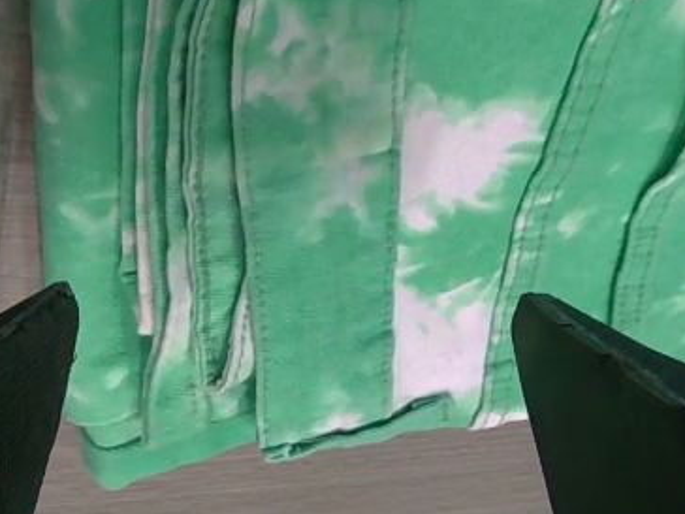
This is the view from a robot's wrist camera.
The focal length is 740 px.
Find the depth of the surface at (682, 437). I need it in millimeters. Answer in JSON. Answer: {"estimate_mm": 87}
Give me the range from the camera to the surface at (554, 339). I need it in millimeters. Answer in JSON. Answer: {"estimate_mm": 127}
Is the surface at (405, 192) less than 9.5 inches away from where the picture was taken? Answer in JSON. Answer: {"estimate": true}
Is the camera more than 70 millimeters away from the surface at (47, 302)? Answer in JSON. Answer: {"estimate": true}
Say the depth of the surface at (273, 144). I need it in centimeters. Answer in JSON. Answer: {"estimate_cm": 16.5}
